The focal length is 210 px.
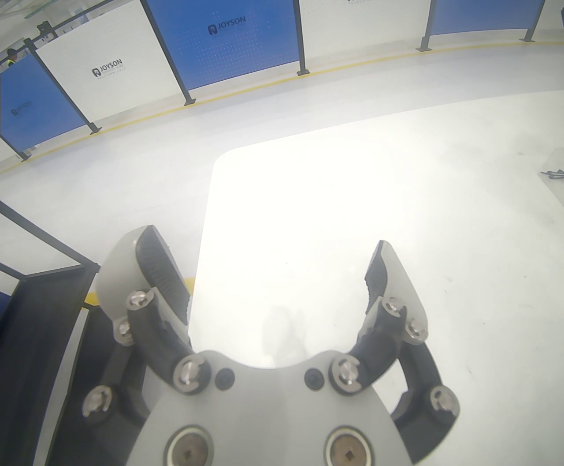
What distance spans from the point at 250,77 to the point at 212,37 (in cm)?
55.9

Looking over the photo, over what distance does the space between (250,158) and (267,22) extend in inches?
103.91

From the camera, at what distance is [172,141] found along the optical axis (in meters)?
2.14

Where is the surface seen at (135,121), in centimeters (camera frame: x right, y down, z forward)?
(-184.4, -148.0, 270.5)

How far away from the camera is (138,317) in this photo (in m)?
0.08

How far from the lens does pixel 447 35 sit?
2186mm

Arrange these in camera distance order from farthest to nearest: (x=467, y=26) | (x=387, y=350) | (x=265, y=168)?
1. (x=467, y=26)
2. (x=265, y=168)
3. (x=387, y=350)

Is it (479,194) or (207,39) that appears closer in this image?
(479,194)

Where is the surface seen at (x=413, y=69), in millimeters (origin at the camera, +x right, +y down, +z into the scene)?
(1463, -1709, 2071)

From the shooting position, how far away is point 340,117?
5.904 feet

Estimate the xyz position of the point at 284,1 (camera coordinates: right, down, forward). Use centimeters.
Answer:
(10.7, -232.5, 195.9)

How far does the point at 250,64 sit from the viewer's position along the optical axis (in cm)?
241.8

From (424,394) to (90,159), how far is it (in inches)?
127.73

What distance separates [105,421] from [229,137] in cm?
215.6

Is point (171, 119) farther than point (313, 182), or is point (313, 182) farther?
point (171, 119)

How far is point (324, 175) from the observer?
363mm

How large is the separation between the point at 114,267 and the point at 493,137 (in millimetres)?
544

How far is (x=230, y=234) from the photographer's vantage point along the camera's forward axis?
331 mm

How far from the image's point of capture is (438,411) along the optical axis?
0.06 m

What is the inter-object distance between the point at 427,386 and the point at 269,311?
0.639 ft

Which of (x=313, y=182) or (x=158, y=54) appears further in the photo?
(x=158, y=54)

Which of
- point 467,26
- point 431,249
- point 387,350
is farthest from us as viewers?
point 467,26

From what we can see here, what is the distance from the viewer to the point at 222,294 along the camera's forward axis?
273mm
